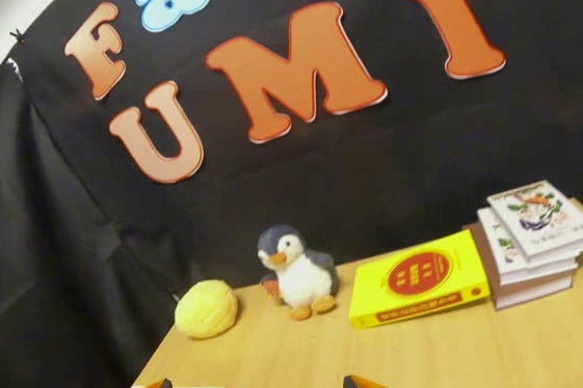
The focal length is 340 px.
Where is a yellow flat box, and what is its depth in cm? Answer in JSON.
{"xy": [419, 278], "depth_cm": 59.6}
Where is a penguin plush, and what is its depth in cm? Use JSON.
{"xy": [297, 271], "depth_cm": 74.9}
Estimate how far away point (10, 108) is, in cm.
96.1
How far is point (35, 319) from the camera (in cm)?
90.9
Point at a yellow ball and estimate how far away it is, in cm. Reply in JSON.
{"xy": [206, 308], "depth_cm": 81.2}
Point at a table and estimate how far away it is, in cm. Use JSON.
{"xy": [512, 366], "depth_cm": 36.6}
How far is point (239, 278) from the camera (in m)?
1.187
